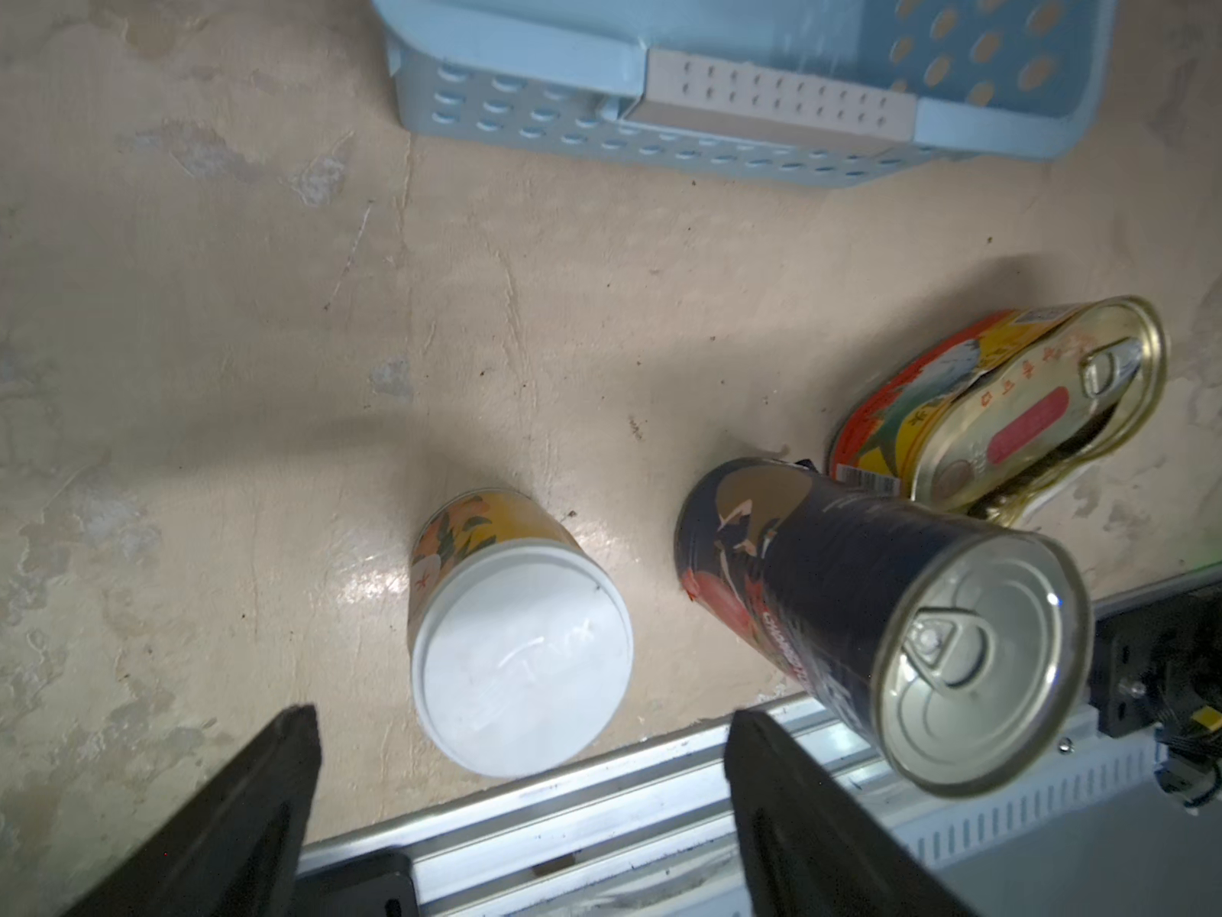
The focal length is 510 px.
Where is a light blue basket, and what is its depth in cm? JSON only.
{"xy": [580, 78], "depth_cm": 11.8}
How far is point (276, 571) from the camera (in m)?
0.196
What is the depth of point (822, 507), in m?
0.172
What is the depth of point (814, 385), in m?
0.241
